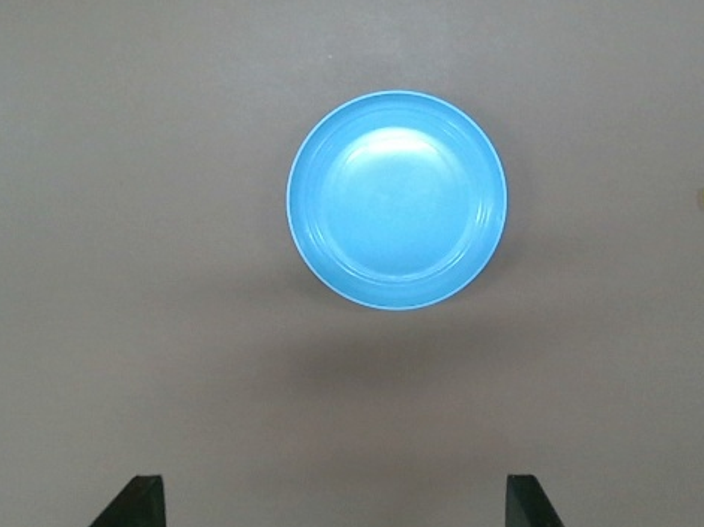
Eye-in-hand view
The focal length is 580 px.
To aim the arm at the blue plate at (396, 179), jog it 3 centimeters right and 11 centimeters up.
Along the camera's viewing axis, the blue plate at (396, 179) is 53 centimeters out.
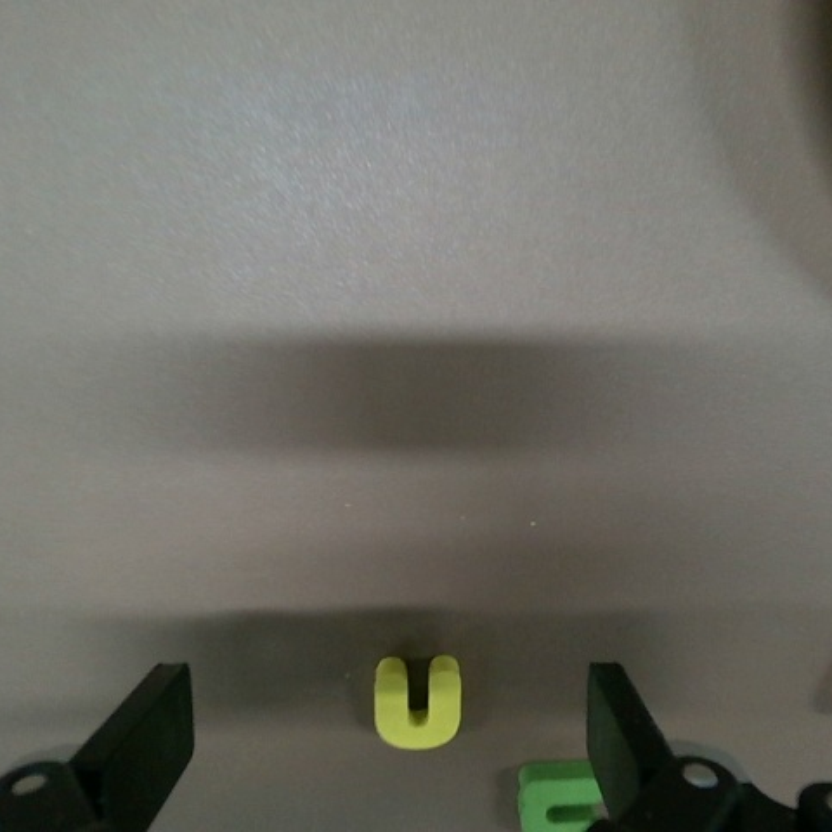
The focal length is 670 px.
To aim the arm at the yellow-green u-shape, jog it 0 centimeters right and 2 centimeters down.
Along the camera's viewing axis, the yellow-green u-shape is 18 centimeters out.
